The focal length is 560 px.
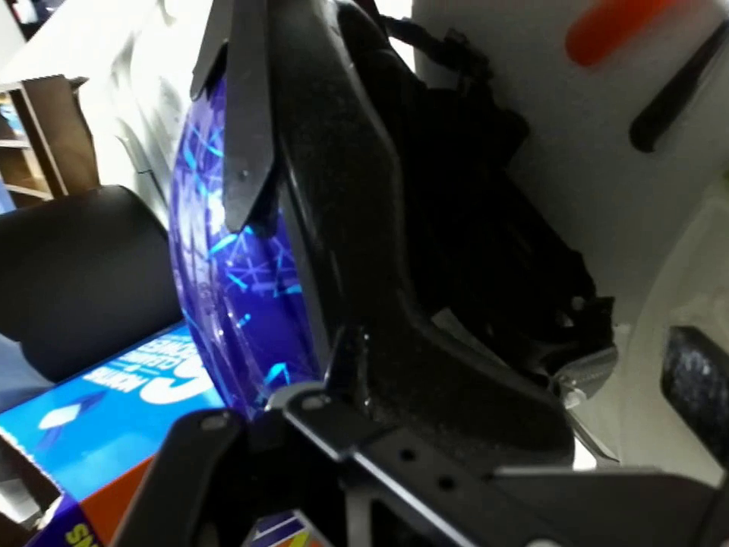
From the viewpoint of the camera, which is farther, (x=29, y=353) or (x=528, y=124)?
(x=29, y=353)

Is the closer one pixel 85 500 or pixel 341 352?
pixel 341 352

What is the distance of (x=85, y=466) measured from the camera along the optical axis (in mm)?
362

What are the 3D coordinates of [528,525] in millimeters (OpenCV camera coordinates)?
(21, 33, 71)

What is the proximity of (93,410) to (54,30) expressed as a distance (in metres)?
0.581

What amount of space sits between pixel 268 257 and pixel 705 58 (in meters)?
0.206

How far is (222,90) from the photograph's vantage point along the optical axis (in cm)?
19.4

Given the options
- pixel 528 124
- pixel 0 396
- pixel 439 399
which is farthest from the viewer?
pixel 0 396

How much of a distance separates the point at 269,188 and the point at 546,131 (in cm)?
18.7

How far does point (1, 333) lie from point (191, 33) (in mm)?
324

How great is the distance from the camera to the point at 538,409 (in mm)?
176

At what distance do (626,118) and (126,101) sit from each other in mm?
567

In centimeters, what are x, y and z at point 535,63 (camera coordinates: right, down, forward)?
(9.0, -11.0, 28.6)

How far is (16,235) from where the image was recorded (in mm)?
602

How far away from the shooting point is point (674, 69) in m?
0.241

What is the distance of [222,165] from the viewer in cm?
18.2

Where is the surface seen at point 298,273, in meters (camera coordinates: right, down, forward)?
(-0.019, 0.000, 0.170)

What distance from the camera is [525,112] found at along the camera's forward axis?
0.992 feet

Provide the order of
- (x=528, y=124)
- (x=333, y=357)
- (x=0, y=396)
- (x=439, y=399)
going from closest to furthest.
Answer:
(x=333, y=357) → (x=439, y=399) → (x=528, y=124) → (x=0, y=396)

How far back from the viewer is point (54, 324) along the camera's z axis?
565 millimetres

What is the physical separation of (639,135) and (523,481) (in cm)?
22.8

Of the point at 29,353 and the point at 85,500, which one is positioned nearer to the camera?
the point at 85,500

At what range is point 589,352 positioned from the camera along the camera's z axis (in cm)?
20.3
